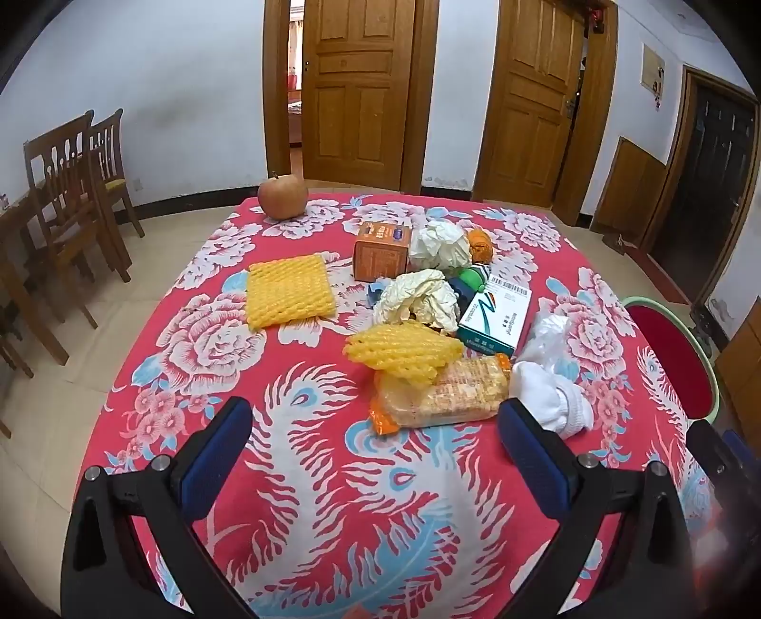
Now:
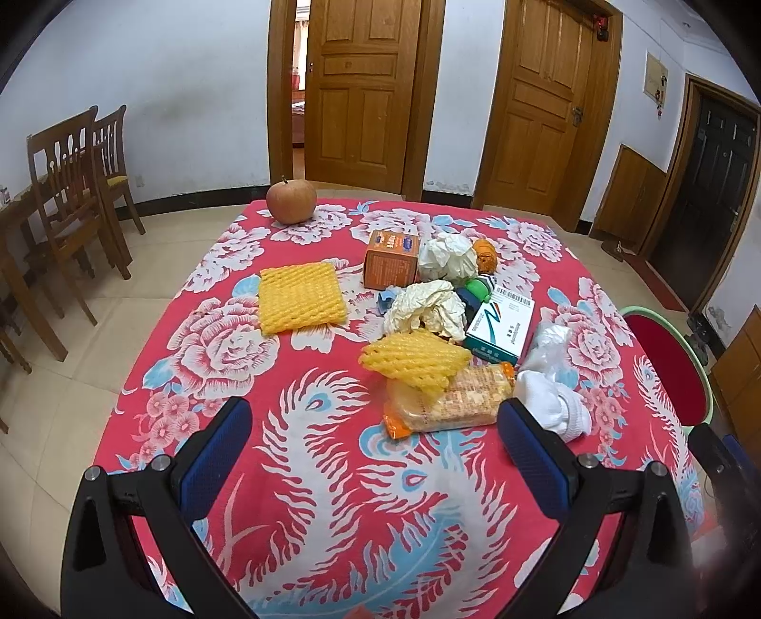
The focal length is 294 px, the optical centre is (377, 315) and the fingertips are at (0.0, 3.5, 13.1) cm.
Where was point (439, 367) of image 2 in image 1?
[426, 356]
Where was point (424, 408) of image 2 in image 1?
[412, 402]
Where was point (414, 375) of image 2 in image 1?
[399, 365]
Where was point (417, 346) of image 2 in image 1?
[403, 335]
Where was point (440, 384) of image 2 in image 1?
[426, 375]
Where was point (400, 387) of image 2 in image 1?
[388, 381]
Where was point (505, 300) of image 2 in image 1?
[501, 290]
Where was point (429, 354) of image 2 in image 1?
[416, 344]
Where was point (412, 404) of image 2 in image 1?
[399, 398]
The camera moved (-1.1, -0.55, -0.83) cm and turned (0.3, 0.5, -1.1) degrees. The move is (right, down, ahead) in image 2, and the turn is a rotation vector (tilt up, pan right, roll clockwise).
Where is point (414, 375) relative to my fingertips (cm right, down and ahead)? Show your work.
In image 1: (399, 365)
Lens distortion: small
With the camera's turn undone = (399, 365) rotated by (-0.3, -0.5, 1.1) degrees = (395, 367)
Disparity in x = 395 - 414 = -19 px
Pixels from centre = 395 - 377 = 18 px
Depth = (focal length * move right - pixels from centre * move ahead) / disparity = (294 * (-1.1) - 18 * (-0.83)) / (-19) = (-323.4 - (-14.94)) / (-19) = -308.46 / (-19) = 16.2 cm
Right of the camera = (x - centre x) * depth / focal length = (414 - 377) * 16.2 / 294 = 2.0 cm
Down from the camera = (y - centre y) * depth / focal length = (375 - 315) * 16.2 / 294 = 3.3 cm
From the fingertips = (right, down, depth) - fingertips = (2.0, 3.3, 16.2) - (0.0, 3.5, 13.1) = (2.0, -0.2, 3.1) cm
Between the fingers? no
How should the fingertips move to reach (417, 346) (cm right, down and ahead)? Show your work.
In image 1: (403, 335)
Lens distortion: small
With the camera's turn undone = (403, 335) rotated by (-0.3, -0.5, 1.1) degrees = (400, 337)
Disparity in x = 400 - 417 = -17 px
Pixels from centre = 400 - 377 = 23 px
Depth = (focal length * move right - pixels from centre * move ahead) / disparity = (294 * (-1.1) - 23 * (-0.83)) / (-17) = (-323.4 - (-19.09)) / (-17) = -304.31 / (-17) = 17.9 cm
Right of the camera = (x - centre x) * depth / focal length = (417 - 377) * 17.9 / 294 = 2.4 cm
Down from the camera = (y - centre y) * depth / focal length = (346 - 315) * 17.9 / 294 = 1.9 cm
From the fingertips = (right, down, depth) - fingertips = (2.4, 1.9, 17.9) - (0.0, 3.5, 13.1) = (2.4, -1.6, 4.8) cm
Between the fingers? no
